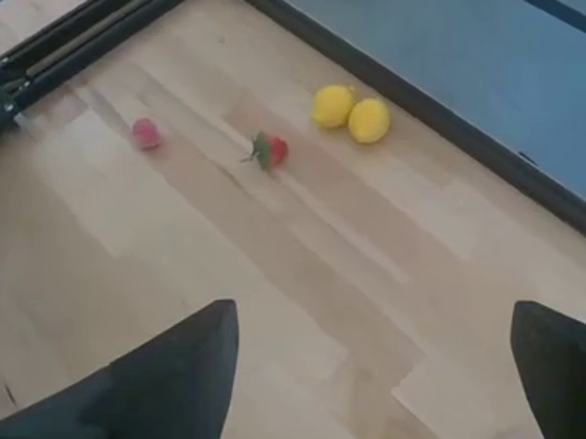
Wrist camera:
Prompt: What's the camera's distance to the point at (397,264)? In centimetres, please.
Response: 48.1

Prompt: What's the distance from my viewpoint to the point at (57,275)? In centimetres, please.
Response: 52.9

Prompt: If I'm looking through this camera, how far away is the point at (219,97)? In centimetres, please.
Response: 61.7

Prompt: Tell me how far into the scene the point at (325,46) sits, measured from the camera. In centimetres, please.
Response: 62.6

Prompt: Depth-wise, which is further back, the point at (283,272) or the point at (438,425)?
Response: point at (283,272)

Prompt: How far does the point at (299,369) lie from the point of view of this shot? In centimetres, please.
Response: 44.6

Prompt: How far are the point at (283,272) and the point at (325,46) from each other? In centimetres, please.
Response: 29.9

